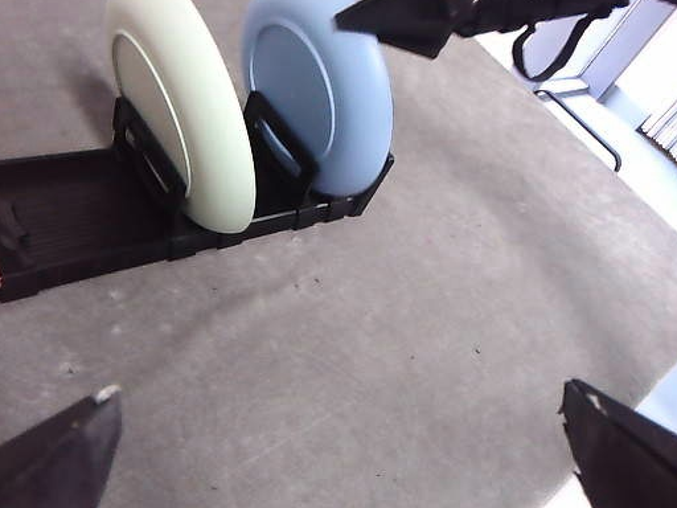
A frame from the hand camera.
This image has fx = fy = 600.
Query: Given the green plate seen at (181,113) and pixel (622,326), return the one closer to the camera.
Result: green plate seen at (181,113)
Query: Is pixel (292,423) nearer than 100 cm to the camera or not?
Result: yes
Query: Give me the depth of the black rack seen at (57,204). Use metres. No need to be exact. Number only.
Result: 0.47
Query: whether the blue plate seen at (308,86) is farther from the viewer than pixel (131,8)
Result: yes
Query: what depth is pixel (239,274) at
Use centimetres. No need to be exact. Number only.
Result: 51
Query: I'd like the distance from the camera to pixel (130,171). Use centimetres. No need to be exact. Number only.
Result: 52
